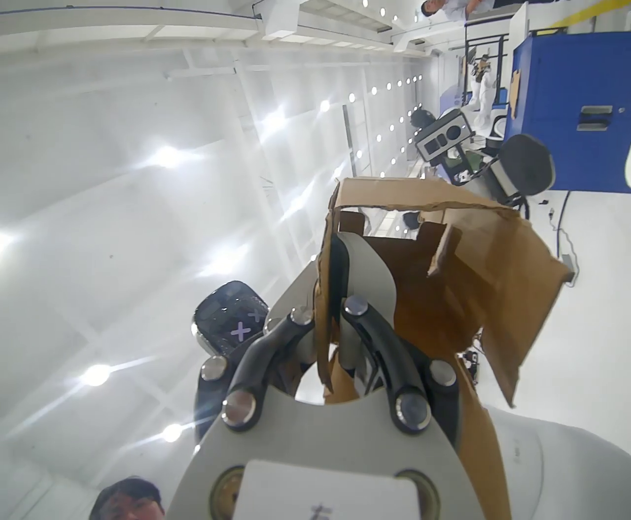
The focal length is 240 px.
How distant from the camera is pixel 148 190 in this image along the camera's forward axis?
2933mm

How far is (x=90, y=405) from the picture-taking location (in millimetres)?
2535

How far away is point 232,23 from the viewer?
3203 mm

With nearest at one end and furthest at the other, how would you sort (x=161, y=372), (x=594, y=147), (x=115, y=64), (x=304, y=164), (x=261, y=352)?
(x=261, y=352), (x=594, y=147), (x=115, y=64), (x=161, y=372), (x=304, y=164)

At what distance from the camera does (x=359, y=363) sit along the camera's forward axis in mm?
87

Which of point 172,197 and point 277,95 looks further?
point 277,95

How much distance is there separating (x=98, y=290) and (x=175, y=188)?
5.235ft

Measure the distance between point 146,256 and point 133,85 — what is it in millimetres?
2163

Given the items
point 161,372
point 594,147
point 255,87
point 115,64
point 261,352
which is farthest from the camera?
point 255,87

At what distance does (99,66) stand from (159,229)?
2.045 m

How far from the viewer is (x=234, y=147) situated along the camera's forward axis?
365.1cm

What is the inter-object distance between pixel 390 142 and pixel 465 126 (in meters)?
7.435

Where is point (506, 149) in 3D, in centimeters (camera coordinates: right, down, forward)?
(17.5, -9.5, 23.2)

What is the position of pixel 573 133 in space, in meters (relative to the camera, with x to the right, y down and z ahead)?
(0.981, -0.451, 0.908)

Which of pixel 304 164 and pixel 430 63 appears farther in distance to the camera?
pixel 430 63

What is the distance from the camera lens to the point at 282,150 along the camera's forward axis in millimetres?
4246

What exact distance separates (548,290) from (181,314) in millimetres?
3972

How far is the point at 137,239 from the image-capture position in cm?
289.0

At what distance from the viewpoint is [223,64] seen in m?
3.415

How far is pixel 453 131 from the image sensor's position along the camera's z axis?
309 millimetres

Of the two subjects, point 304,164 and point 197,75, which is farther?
point 304,164

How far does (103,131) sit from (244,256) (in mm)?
2410

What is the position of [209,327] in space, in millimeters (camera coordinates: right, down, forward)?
(-254, 175, 496)
